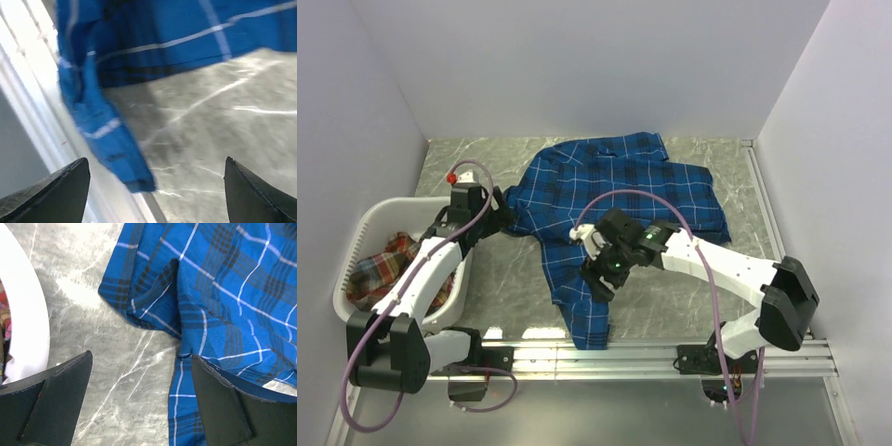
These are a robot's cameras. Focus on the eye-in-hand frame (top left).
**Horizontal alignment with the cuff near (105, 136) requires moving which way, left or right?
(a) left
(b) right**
(a)

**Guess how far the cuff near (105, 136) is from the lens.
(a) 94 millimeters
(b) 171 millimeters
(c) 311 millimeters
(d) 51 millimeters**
(b)

